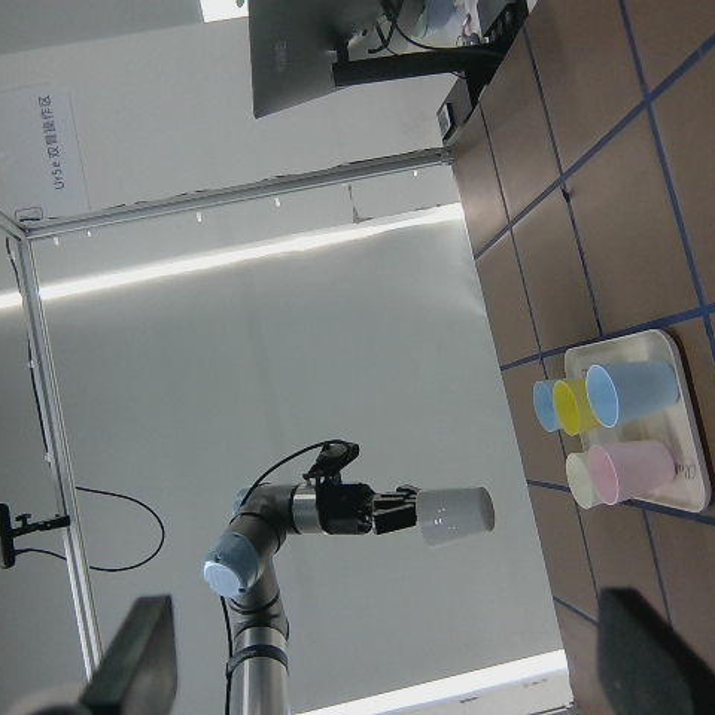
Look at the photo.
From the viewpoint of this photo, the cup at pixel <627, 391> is 0.806 m away.
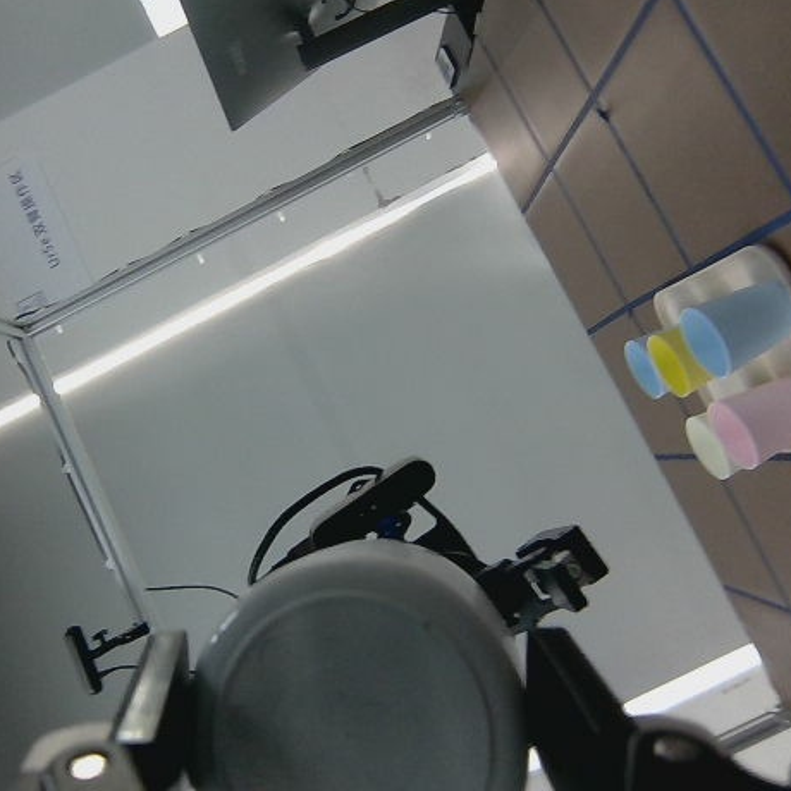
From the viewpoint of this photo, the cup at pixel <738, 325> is 0.755 m away.
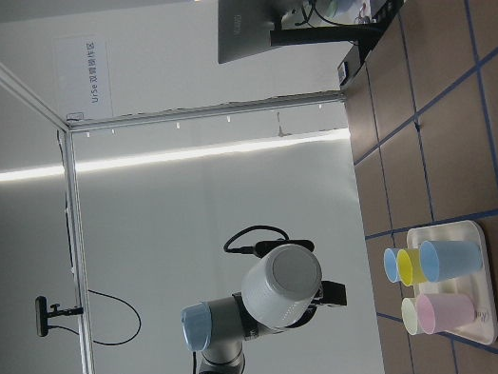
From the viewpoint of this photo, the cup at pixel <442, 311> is 0.813 m away.
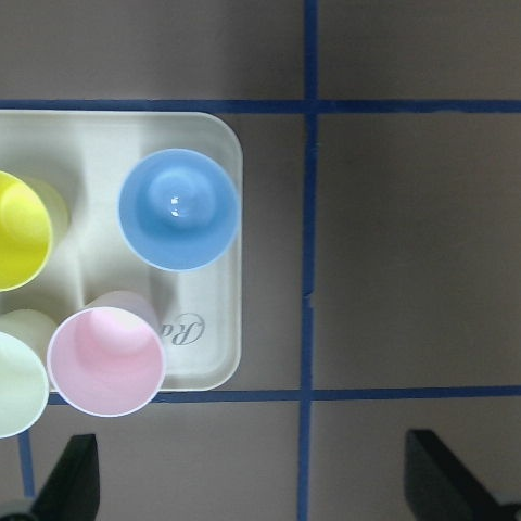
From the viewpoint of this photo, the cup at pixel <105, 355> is 0.356 m away.
